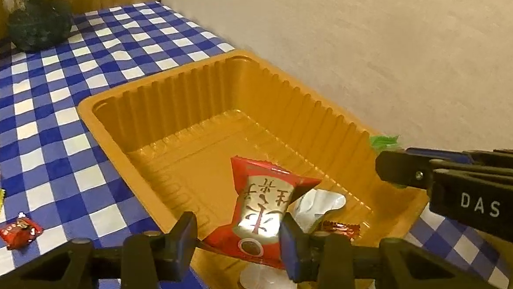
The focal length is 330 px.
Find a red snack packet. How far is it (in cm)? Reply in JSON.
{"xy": [265, 187], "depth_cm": 15.2}
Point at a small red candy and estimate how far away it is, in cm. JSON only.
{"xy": [19, 233], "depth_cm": 22.4}
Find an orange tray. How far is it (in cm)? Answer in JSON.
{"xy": [170, 130], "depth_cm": 35.1}
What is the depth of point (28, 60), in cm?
44.8
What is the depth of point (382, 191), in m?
0.29
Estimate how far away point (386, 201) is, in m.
0.29
